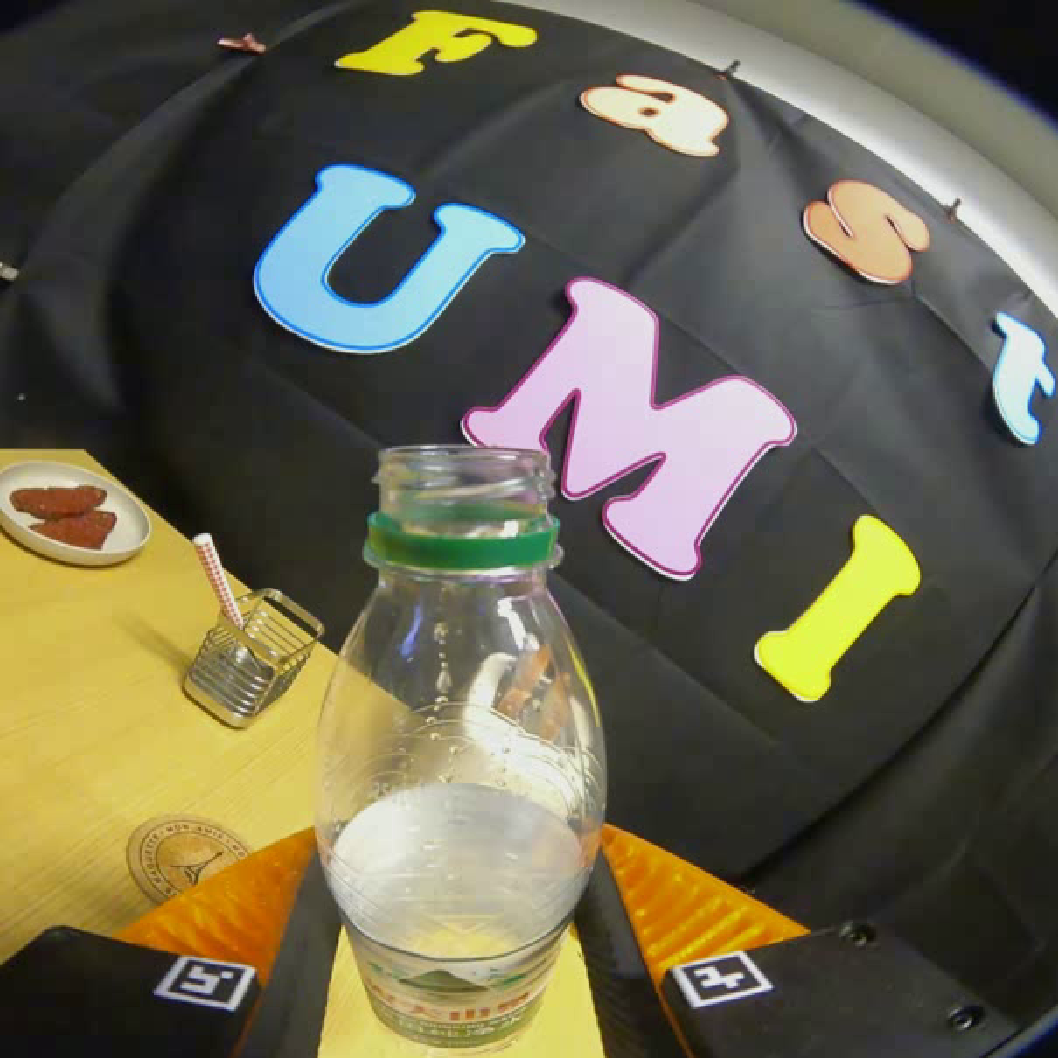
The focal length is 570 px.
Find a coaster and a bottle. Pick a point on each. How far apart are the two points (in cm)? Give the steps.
Coaster: pixel (186, 856), depth ≈ 32.1 cm
Bottle: pixel (460, 758), depth ≈ 9.1 cm
Gap across the image ≈ 25.6 cm
Depth gap = 32.1 - 9.1 = 23.0 cm
Total distance = sqrt(gap across the image^2 + depth gap^2) = sqrt(25.6^2 + 23.0^2) = 34.4 cm
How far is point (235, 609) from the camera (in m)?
0.458
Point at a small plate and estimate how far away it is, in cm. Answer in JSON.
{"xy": [70, 513], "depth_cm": 56.7}
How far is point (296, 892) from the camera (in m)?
0.104
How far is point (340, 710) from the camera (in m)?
0.102
